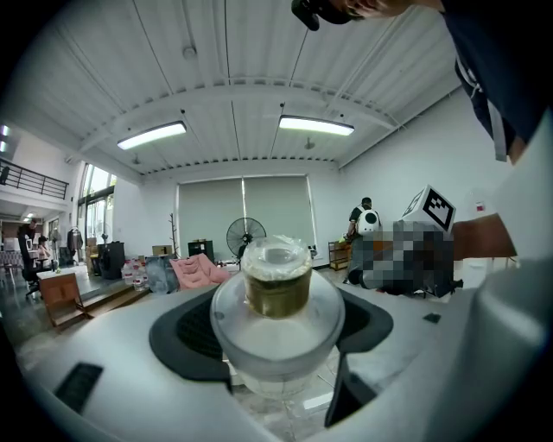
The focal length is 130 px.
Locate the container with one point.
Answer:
(277, 297)

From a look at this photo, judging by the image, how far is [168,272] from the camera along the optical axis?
233.8 cm

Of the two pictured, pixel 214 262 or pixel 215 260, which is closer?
pixel 214 262

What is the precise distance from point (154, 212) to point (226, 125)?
294.2 centimetres

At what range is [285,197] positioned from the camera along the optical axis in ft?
11.615

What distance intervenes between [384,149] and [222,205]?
4152mm

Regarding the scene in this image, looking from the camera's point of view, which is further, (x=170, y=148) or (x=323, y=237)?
(x=323, y=237)

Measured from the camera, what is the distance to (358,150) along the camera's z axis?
8.879 ft

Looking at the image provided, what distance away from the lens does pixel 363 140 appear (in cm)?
245.4

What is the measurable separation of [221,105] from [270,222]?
8.835 ft

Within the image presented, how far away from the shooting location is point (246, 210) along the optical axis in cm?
336.0

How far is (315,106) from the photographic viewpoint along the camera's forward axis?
1.629 meters

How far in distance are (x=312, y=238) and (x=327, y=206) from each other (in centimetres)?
99.6

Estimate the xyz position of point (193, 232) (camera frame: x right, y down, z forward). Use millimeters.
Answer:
(-2173, 319, 3114)

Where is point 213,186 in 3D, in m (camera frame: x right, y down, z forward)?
(-1.699, -0.943, 3.298)

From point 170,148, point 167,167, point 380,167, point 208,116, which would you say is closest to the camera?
point 208,116

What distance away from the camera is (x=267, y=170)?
333.3 centimetres

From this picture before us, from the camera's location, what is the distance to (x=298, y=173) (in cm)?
347.2
